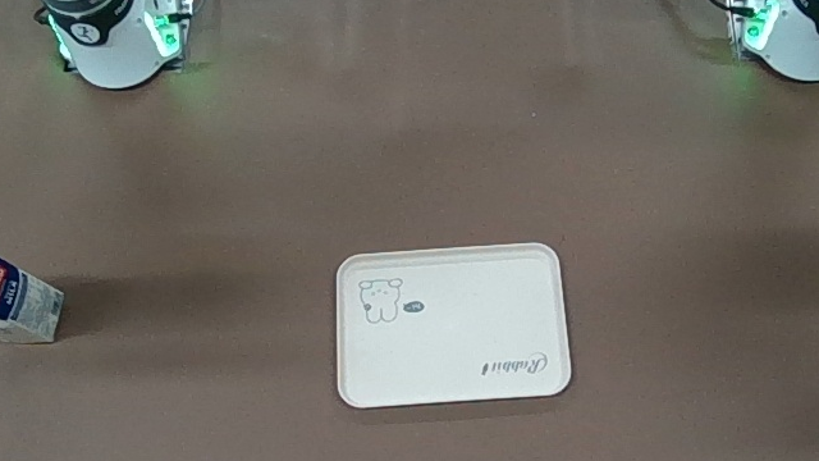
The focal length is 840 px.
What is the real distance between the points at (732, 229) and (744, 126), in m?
0.172
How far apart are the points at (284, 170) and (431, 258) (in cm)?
26.2
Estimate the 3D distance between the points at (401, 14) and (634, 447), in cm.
75.0
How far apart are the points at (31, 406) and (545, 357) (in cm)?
68.1
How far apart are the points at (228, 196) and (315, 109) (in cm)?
18.9
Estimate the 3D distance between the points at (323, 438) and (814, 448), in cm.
62.6
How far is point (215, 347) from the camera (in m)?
1.140
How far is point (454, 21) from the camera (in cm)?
130.7
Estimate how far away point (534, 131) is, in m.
1.240
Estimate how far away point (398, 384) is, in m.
1.109
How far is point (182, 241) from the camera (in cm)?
119.5
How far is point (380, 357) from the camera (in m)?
1.118
